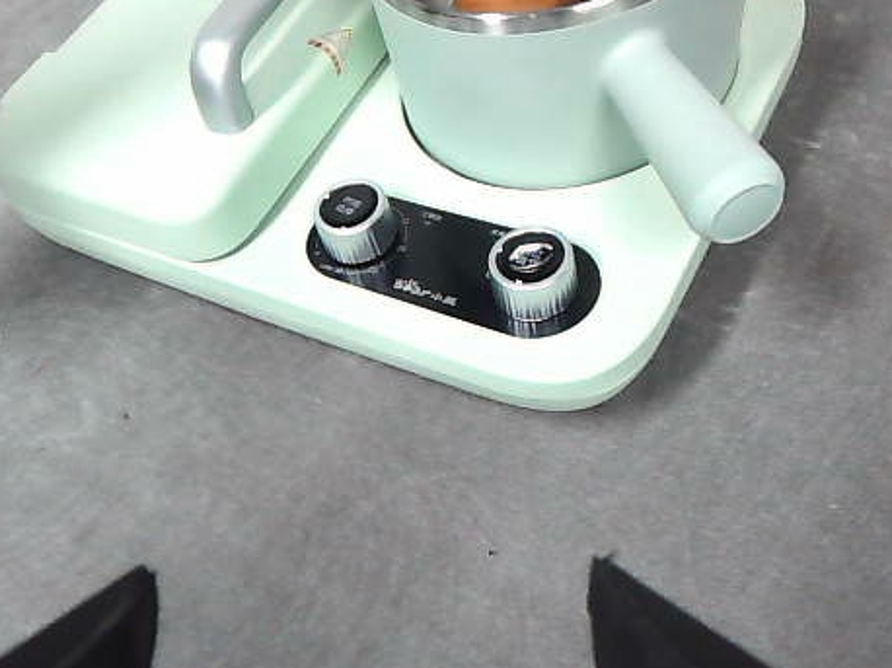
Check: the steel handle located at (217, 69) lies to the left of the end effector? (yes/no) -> Yes.
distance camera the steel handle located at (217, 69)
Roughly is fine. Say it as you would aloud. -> Thirty-eight centimetres.
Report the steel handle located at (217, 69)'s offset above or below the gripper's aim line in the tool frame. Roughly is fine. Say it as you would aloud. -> Up by six centimetres.
